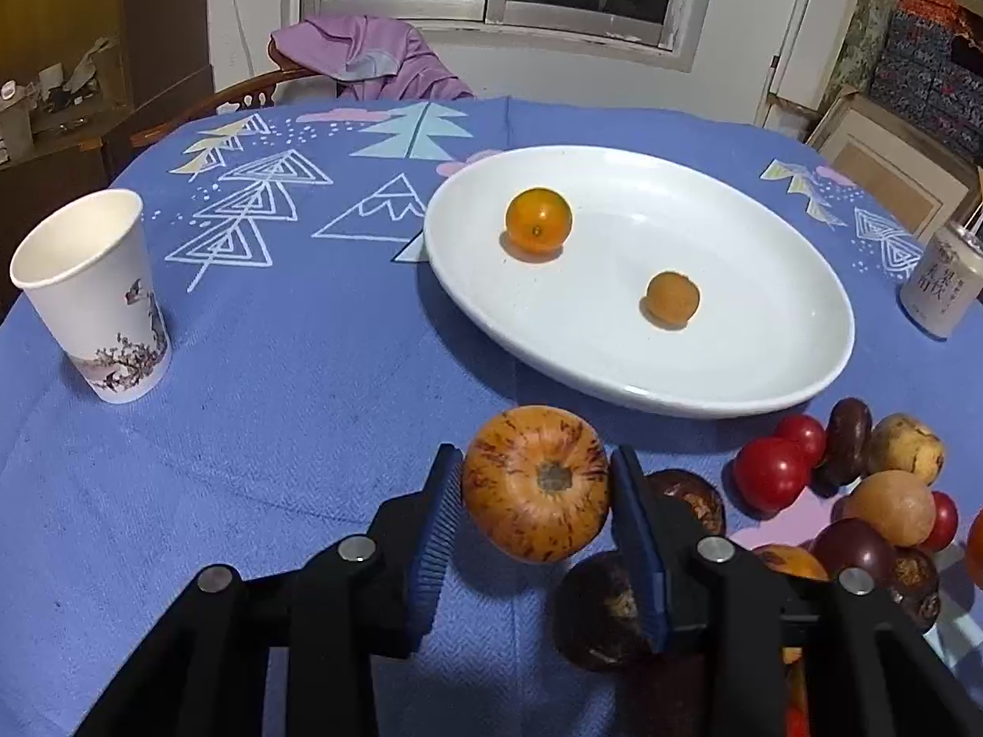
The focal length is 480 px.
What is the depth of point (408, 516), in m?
0.09
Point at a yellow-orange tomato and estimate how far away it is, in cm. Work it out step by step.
Pixel: (539, 214)
Opposite edges: (505, 221), (571, 221)
Apparent size = 571 - 505 = 66 px
Actual size ≈ 3.7 cm
Depth = focal length × actual size / apparent size = 480 × 3.7 / 66 = 26.9 cm
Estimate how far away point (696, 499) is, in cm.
16.1
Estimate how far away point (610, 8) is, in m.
1.19
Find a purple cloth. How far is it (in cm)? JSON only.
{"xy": [383, 59], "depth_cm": 83.6}
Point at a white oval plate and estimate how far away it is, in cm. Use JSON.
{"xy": [769, 335], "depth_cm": 26.0}
